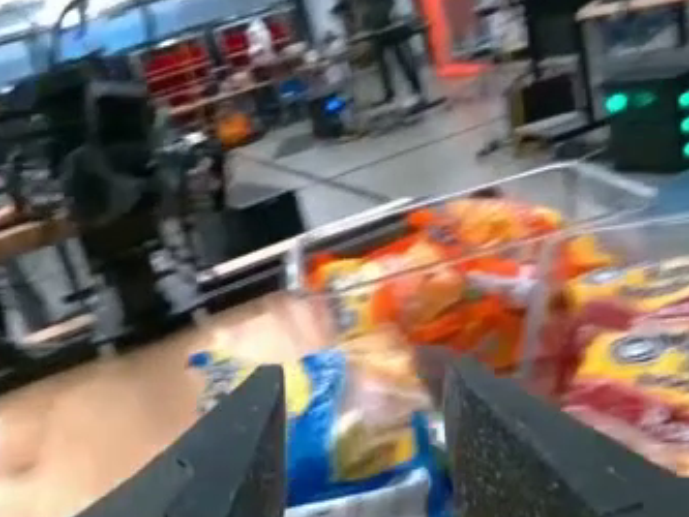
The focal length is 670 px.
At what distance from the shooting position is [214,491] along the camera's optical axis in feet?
0.209

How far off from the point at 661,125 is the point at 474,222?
12.675 ft

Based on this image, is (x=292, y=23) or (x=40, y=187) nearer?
(x=40, y=187)

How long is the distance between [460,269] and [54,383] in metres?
0.478

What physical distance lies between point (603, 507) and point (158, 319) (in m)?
0.738

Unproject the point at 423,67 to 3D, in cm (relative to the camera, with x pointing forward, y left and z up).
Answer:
(579.8, -65.1, 160.9)

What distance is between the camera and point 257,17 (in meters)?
5.464

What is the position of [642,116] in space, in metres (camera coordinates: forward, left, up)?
(4.006, -1.702, 0.809)

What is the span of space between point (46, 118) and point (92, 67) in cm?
6.4

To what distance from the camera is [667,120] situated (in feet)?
12.720

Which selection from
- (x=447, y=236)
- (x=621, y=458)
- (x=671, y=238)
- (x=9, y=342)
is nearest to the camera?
(x=621, y=458)

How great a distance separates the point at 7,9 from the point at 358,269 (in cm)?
510.5

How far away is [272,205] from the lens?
3195mm

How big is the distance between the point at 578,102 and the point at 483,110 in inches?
35.71

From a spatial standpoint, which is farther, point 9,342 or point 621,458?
point 9,342

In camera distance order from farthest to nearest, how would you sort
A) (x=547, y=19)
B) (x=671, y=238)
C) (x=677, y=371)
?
(x=547, y=19), (x=671, y=238), (x=677, y=371)

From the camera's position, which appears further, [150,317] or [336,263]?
[150,317]

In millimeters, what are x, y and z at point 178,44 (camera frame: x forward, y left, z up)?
(5332, 1324, 1700)

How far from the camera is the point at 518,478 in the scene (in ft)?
0.251

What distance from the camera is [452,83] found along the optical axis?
5811 mm

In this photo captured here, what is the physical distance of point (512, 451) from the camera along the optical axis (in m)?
0.079

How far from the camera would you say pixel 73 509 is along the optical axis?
46.0 centimetres

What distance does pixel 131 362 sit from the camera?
0.708 meters
